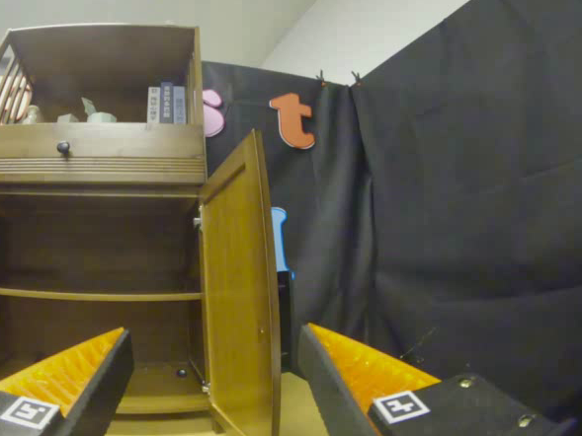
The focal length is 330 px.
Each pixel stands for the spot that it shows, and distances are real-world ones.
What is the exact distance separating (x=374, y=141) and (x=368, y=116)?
154 mm

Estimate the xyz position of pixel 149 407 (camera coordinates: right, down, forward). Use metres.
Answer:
(-0.264, 0.471, 0.512)

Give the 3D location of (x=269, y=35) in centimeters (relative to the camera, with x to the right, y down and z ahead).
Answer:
(-9.1, -178.8, 232.4)

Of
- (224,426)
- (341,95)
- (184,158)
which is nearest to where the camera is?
(224,426)

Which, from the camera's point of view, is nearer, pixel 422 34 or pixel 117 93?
pixel 117 93

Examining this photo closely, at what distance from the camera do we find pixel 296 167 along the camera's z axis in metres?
1.202

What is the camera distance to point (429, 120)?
3.445ft

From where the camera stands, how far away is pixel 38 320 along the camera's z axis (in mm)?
637

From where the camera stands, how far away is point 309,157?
123.6cm

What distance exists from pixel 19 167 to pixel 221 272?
45.4cm

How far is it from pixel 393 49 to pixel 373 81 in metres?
0.234

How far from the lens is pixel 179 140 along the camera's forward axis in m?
0.599

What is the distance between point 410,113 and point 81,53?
1.207m

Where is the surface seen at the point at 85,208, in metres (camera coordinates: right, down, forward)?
(-0.453, -0.019, 0.596)

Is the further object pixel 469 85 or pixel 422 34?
pixel 422 34

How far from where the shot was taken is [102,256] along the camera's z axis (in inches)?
29.24

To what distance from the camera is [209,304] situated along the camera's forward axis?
0.550m

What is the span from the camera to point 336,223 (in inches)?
45.89

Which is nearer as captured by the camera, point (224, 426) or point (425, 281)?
point (224, 426)

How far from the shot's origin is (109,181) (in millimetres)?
513

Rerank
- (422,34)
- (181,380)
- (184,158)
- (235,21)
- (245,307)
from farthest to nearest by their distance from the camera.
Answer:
(235,21) > (422,34) > (181,380) > (184,158) > (245,307)

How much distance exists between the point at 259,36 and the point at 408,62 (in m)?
1.746

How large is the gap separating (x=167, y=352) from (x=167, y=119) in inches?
31.36
